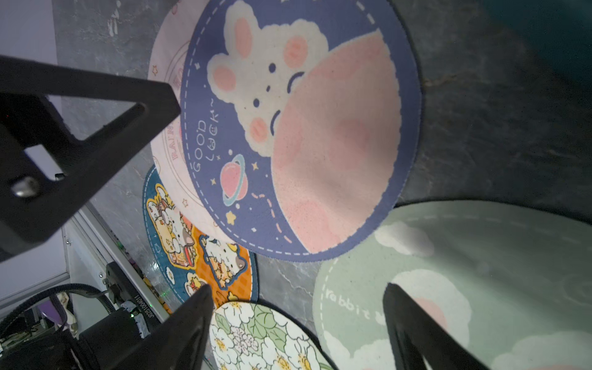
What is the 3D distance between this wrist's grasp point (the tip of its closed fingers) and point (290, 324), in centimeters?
9.0

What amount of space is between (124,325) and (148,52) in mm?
342

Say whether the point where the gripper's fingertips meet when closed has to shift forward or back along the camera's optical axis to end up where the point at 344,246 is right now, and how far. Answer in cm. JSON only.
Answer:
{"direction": "forward", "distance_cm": 3.2}

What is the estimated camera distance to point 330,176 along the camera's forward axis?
4.72 inches

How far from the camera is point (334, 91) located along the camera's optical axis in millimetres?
108

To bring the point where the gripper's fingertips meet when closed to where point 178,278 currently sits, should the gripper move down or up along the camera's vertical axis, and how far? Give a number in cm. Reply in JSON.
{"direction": "down", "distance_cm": 5.4}

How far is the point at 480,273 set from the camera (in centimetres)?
9.8

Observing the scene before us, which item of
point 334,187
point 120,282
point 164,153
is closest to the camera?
point 334,187

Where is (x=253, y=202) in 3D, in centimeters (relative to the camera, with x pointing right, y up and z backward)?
(-3.1, -1.4, -15.3)

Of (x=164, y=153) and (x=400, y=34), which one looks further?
(x=164, y=153)

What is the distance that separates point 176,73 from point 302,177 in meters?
0.129

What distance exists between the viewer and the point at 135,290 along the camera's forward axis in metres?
0.316

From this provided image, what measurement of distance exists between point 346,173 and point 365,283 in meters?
0.066

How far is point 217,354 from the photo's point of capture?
0.773 feet

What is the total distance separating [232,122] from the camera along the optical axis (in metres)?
0.146

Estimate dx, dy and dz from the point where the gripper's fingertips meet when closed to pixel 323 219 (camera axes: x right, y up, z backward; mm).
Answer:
(17, 29, -33)

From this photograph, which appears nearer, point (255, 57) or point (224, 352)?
point (255, 57)

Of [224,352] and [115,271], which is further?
[115,271]

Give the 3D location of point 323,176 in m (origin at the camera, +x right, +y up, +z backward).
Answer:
(0.016, 0.003, -0.122)

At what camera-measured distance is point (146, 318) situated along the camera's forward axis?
1.001ft

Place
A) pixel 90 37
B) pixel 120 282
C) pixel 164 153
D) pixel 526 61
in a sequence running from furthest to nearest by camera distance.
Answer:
1. pixel 120 282
2. pixel 90 37
3. pixel 164 153
4. pixel 526 61

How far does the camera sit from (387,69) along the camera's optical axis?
9.6 cm

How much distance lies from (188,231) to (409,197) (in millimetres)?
199

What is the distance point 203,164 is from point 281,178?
74 millimetres

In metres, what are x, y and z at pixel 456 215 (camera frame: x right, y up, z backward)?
(0.075, -0.015, -0.097)

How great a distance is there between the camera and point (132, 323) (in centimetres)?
30.4

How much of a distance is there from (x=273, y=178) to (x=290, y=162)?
18mm
